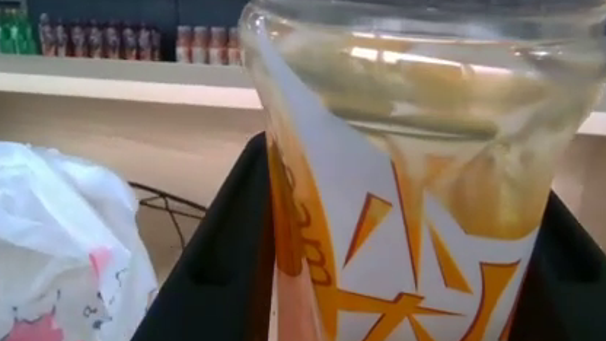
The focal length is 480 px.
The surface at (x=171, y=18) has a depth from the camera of 173.3 cm.
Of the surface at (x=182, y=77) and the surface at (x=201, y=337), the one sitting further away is the surface at (x=182, y=77).
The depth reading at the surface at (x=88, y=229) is 35.6 cm.
